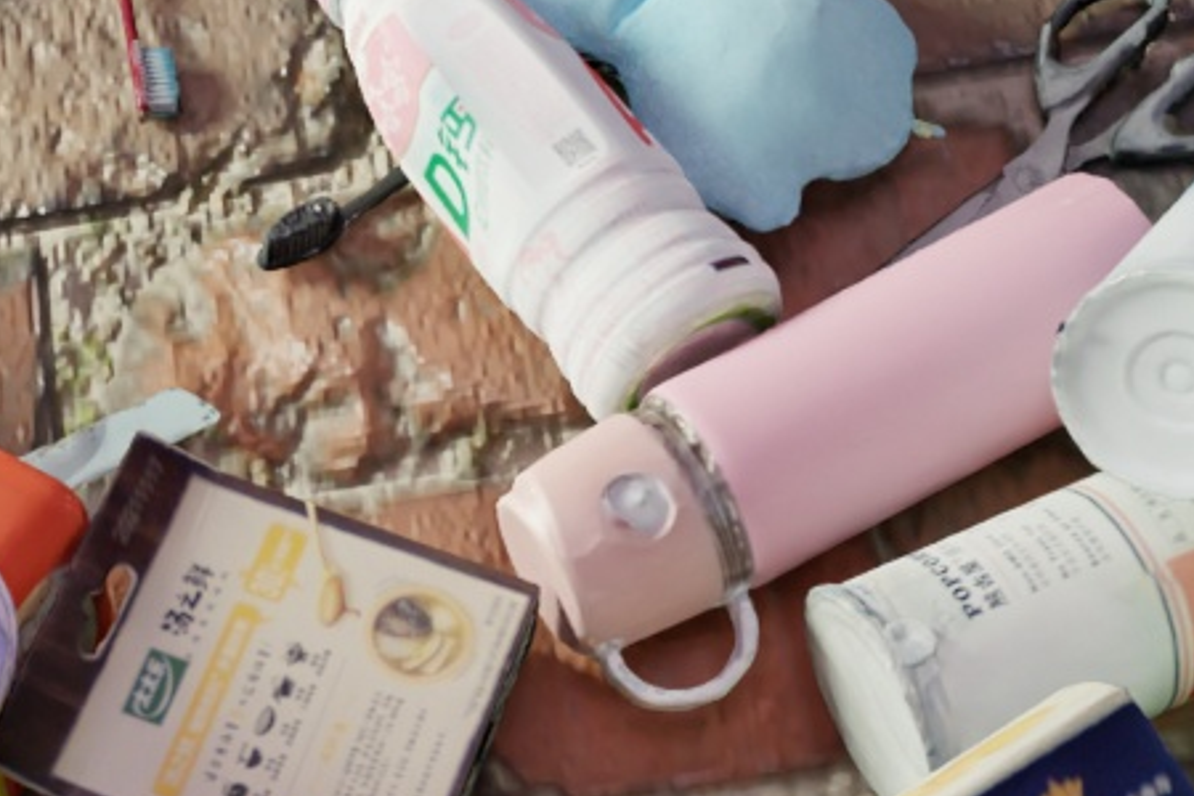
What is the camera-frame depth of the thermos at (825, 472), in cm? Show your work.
Opposite edges: (540, 600), (1150, 225)
True span parallel to the image plane ≈ 20.7 cm
Apparent span = √((1150 − 540)² + (600 − 225)²) = 716 px
Focal length ≈ 2430 px
Depth = focal length × true span / apparent span = 2430 × 20.7 / 716 = 70.3 cm
